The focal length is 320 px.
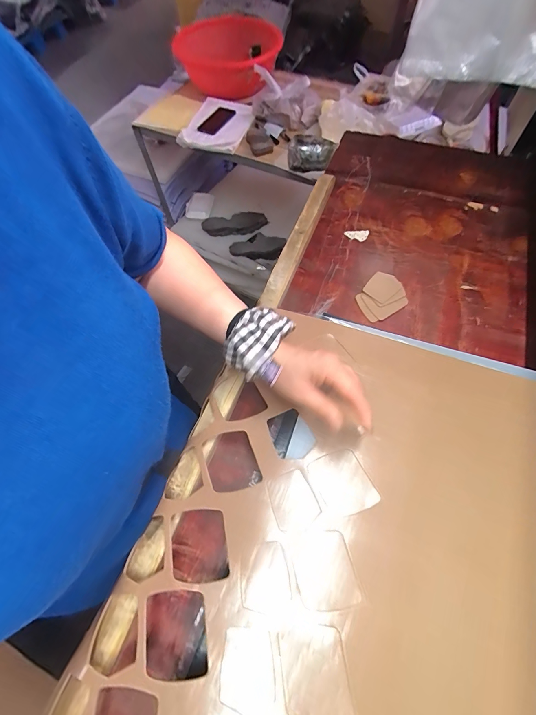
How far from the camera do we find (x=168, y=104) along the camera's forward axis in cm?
127.3

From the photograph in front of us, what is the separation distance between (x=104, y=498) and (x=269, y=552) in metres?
0.20

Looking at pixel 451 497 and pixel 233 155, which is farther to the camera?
pixel 233 155

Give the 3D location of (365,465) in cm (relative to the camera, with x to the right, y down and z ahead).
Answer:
(11.5, 12.6, 37.4)

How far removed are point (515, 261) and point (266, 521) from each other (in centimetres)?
60.4

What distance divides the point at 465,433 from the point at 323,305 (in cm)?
27.7

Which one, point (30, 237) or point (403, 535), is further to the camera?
point (403, 535)

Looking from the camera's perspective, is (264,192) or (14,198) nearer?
(14,198)

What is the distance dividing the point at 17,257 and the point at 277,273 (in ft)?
1.34

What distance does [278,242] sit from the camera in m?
1.49

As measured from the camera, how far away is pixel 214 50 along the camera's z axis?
4.120 ft

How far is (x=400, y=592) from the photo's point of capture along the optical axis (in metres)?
0.33

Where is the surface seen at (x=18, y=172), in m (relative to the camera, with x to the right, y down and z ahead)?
(-0.134, -0.099, 0.172)

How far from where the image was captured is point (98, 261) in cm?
20.8

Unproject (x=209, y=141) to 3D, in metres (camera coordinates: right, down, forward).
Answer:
(-0.201, -0.745, 1.106)

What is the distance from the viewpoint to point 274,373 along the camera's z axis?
1.113 feet

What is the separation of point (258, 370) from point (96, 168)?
222 millimetres

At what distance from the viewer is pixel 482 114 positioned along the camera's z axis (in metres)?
0.90

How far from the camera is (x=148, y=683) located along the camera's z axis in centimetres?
29.1

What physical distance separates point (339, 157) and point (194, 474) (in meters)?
0.72

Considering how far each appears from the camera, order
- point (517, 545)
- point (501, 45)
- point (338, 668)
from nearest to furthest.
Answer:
point (338, 668) → point (517, 545) → point (501, 45)

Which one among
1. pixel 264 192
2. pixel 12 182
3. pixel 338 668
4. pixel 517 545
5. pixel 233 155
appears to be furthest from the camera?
pixel 264 192

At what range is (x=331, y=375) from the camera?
322 millimetres
